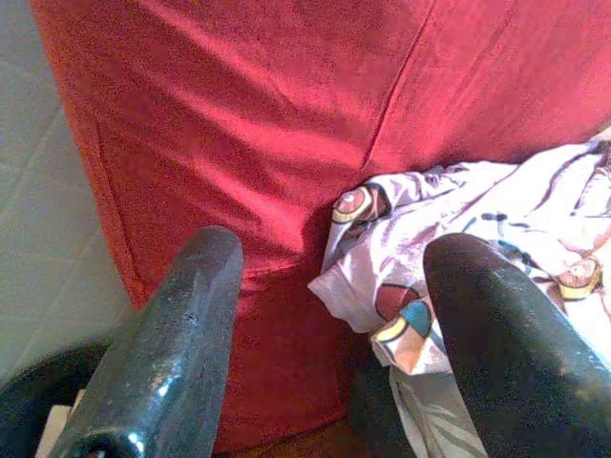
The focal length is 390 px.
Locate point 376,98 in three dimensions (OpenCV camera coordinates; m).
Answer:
(0.067, -0.127, 0.373)

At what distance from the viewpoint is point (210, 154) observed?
0.34 meters

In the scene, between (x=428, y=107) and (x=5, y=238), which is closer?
(x=428, y=107)

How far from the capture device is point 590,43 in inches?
18.51

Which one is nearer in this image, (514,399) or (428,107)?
(514,399)

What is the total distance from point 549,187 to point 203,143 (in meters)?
0.55

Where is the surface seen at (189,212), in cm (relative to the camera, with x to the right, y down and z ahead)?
(-11.9, -1.8, 39.0)

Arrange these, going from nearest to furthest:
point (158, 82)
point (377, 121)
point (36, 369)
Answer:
point (158, 82), point (377, 121), point (36, 369)

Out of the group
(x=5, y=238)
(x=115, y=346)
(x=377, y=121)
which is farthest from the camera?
(x=5, y=238)

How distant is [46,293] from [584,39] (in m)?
0.80

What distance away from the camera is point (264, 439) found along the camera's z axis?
0.77 metres

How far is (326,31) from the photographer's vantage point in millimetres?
289

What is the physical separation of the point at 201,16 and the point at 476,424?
26.9 cm

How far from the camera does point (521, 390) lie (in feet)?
0.21

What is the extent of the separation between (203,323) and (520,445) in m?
0.06

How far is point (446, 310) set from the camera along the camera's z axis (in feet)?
0.31

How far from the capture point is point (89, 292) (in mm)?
619

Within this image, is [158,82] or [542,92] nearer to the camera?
[158,82]

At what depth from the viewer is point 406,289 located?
49.4 centimetres

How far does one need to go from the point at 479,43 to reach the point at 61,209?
0.54 metres

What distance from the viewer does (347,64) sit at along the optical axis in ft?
1.06

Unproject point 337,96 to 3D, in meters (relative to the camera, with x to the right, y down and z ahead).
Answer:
(0.027, -0.120, 0.347)
